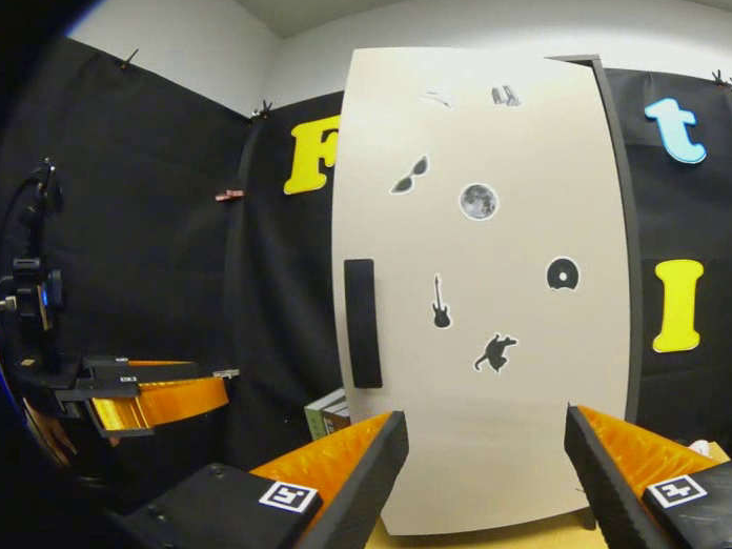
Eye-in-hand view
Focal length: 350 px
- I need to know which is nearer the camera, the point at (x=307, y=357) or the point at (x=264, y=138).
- Looks like the point at (x=307, y=357).
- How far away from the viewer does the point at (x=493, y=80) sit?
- Its depth is about 35.2 centimetres.
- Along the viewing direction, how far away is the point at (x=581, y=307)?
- 32.7 centimetres from the camera.
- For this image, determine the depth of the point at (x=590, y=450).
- Its depth is about 8.6 centimetres.
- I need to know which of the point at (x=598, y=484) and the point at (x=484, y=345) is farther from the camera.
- Probably the point at (x=484, y=345).
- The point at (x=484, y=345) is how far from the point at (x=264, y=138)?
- approx 123.1 centimetres
